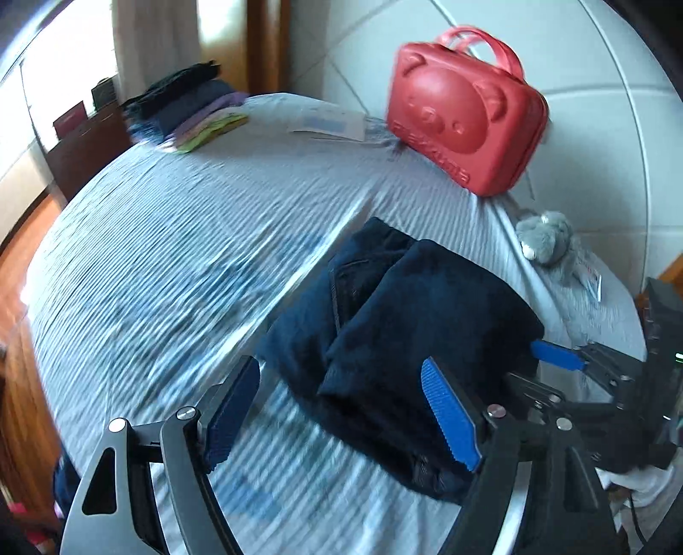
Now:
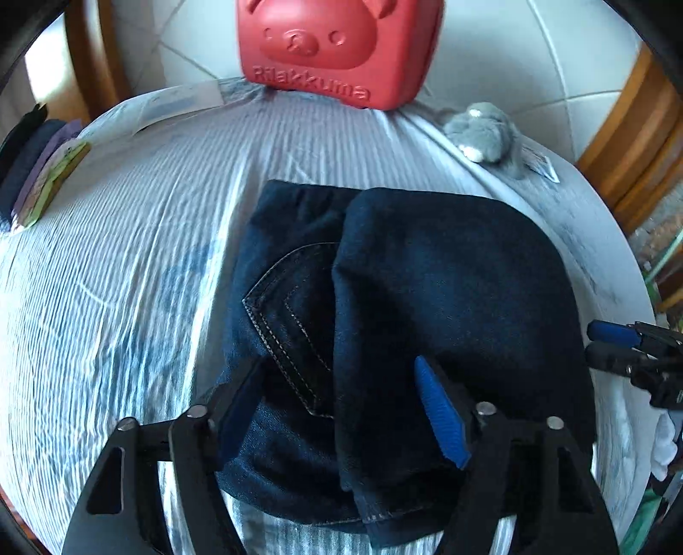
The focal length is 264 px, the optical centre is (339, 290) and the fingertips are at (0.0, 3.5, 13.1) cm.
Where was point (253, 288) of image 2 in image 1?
[339, 267]
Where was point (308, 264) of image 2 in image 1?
[375, 269]
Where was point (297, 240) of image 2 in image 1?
[376, 255]
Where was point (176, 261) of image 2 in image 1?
[296, 236]
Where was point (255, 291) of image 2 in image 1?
[340, 269]
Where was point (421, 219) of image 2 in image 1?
[449, 273]
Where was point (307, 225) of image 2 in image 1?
[385, 251]
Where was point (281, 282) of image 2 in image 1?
[356, 271]
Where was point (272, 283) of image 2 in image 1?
[350, 269]
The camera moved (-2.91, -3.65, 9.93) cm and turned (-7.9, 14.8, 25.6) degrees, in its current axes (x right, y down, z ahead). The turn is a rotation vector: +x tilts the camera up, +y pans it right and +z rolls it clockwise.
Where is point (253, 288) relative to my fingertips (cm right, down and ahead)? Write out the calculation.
Match in image 1: (339, 267)
Lens distortion: small
With the camera's turn undone = (339, 267) rotated by (7.9, -14.8, -25.6) degrees = (252, 247)
Parallax in y = 247 − 288 = -41 px
Pixels from centre = 247 − 290 = -43 px
Depth = (focal length × move down − pixels from centre × move ahead) ÷ parallax = (264 × (-3.65) − (-43) × 9.93) ÷ (-41) = (-963.6 − (-426.99)) ÷ (-41) = -536.61 ÷ (-41) = 13.1 cm
Right of the camera = (x − centre x) × depth ÷ focal length = (253 − 339) × 13.1 ÷ 264 = -4.3 cm
Down from the camera = (y − centre y) × depth ÷ focal length = (288 − 290) × 13.1 ÷ 264 = -0.1 cm
From the fingertips = (right, down, depth) − fingertips = (-4.3, -0.1, 13.1) − (0.0, 3.5, 13.1) = (-4.3, -3.6, 0.0) cm
Between the fingers? no
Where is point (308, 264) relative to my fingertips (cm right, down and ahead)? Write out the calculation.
Match in image 1: (375, 269)
Lens distortion: small
With the camera's turn undone = (375, 269) rotated by (7.9, -14.8, -25.6) degrees = (287, 234)
Parallax in y = 234 − 264 = -30 px
Pixels from centre = 234 − 290 = -56 px
Depth = (focal length × move down − pixels from centre × move ahead) ÷ parallax = (264 × (-3.65) − (-56) × 9.93) ÷ (-30) = (-963.6 − (-556.08)) ÷ (-30) = -407.52 ÷ (-30) = 13.6 cm
Right of the camera = (x − centre x) × depth ÷ focal length = (308 − 339) × 13.6 ÷ 264 = -1.6 cm
Down from the camera = (y − centre y) × depth ÷ focal length = (264 − 290) × 13.6 ÷ 264 = -1.3 cm
From the fingertips = (right, down, depth) − fingertips = (-1.6, -1.3, 13.6) − (0.0, 3.5, 13.1) = (-1.6, -4.8, 0.5) cm
Between the fingers? no
